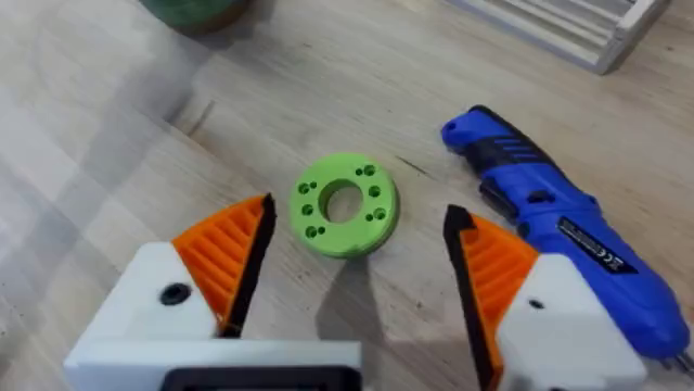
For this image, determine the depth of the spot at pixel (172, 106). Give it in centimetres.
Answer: 41.9
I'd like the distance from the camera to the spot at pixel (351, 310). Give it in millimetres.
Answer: 311
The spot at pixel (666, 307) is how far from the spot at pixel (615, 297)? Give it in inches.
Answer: 0.9
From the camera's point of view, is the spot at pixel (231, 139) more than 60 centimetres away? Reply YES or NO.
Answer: NO
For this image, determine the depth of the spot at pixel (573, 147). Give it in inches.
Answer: 12.4
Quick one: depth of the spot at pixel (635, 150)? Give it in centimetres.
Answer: 30.3
